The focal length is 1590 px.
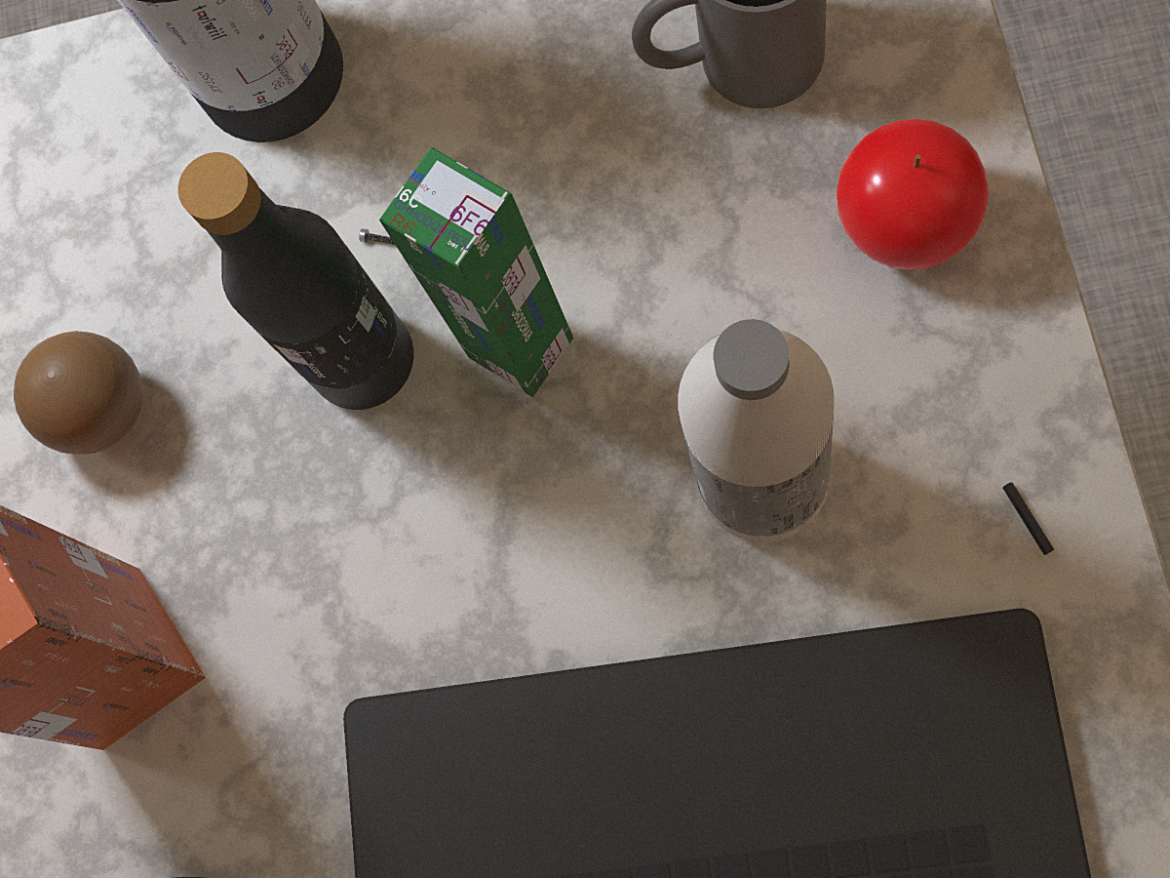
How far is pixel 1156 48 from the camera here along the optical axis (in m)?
1.814

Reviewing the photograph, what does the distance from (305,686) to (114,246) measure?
0.929ft

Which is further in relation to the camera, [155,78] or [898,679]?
[155,78]

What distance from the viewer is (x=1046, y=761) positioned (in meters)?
0.766

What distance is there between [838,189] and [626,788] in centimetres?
32.3

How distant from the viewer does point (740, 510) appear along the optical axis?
759 mm

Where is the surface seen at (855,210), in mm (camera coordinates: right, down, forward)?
(137, -116, 807)

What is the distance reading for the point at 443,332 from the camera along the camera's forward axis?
878mm

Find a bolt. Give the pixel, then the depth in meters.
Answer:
(372, 237), 0.893 meters

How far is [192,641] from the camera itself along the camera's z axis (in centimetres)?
85.1

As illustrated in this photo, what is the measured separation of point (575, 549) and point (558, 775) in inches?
4.62

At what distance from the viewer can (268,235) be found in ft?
2.262

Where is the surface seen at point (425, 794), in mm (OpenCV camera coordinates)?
(-80, 179, 801)

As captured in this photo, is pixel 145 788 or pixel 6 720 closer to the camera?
pixel 6 720

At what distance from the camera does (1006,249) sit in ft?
2.782

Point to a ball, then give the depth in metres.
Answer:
(78,392), 0.828 metres

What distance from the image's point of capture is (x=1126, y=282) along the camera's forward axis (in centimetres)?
174.7

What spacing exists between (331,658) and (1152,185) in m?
1.271

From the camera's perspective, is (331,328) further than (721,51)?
No
